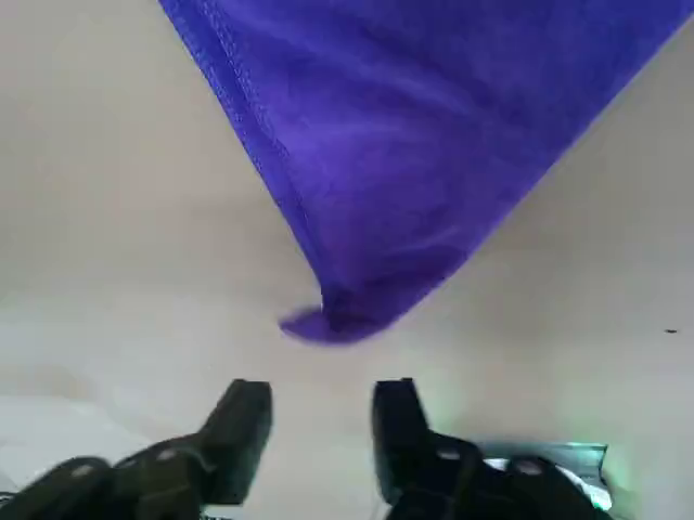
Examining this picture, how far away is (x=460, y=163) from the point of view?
0.215m

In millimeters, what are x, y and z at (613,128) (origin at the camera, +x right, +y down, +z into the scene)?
(123, -64, 195)

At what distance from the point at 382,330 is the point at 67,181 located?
22.7 centimetres

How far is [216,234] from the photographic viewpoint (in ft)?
0.879

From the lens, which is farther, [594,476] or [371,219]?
[594,476]

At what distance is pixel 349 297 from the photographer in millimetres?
289

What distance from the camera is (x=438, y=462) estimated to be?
9.8cm

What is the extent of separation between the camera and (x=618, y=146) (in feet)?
0.657

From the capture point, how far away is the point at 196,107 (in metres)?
0.214

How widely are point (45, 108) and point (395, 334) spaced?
254 mm

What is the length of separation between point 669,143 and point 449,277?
0.130 metres

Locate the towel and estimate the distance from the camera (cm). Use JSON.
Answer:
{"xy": [434, 164], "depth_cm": 21.7}

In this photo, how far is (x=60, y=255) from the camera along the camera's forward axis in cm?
29.8

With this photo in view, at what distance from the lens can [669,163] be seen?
202mm

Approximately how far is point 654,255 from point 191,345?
0.335m

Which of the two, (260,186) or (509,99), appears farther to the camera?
(260,186)

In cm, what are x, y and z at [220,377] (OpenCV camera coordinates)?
(-11.7, 10.2, 37.7)

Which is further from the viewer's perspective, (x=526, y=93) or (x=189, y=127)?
(x=189, y=127)
